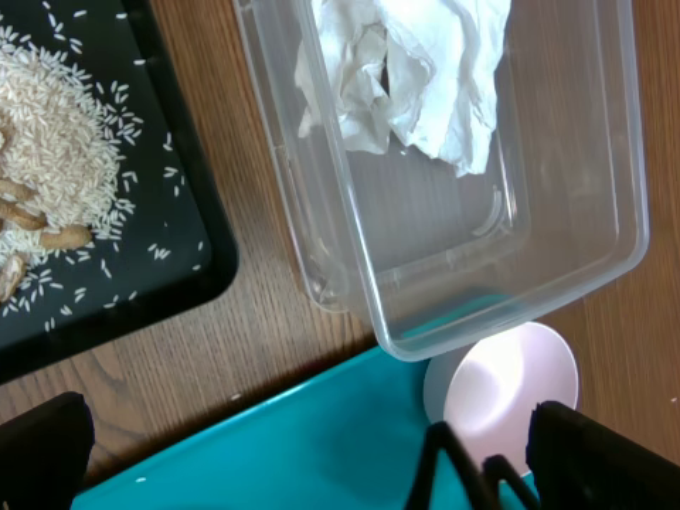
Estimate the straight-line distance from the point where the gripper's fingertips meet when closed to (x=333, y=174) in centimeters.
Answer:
13.9

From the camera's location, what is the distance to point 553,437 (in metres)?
0.089

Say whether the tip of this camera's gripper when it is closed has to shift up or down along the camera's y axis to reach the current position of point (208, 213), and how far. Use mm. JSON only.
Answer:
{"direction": "up", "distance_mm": 60}

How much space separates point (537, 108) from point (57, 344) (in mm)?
347

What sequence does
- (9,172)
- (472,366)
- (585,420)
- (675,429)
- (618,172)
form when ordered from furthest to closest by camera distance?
(675,429) > (472,366) > (618,172) > (9,172) > (585,420)

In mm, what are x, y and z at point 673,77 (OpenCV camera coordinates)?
(300, -161, 431)

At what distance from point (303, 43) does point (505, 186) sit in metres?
0.223

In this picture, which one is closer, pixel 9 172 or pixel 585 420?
pixel 585 420

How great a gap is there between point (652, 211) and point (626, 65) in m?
0.228

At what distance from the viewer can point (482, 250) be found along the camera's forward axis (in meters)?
0.366

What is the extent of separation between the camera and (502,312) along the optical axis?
10.20 inches

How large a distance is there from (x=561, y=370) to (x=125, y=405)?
0.314 metres

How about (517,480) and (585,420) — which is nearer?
(585,420)

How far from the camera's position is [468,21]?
0.812 ft

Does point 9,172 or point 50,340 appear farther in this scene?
point 50,340

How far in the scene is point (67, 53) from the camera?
0.241 metres

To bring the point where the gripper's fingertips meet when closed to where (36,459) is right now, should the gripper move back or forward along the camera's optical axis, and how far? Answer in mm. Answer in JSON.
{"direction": "back", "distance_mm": 21}

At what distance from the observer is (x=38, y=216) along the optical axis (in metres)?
0.237

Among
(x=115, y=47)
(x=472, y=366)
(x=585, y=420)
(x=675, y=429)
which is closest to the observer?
(x=585, y=420)

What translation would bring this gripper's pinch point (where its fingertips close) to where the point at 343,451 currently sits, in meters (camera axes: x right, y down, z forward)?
(0.009, 0.111, 0.245)

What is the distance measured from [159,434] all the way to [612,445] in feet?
0.921

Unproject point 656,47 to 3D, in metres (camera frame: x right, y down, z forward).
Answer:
(0.277, -0.183, 0.419)

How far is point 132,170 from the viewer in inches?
10.31

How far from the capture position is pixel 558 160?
323 millimetres

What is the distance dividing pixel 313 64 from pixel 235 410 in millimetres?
225

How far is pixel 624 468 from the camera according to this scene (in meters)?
0.071

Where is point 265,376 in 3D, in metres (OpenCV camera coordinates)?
(-0.051, 0.083, 0.313)
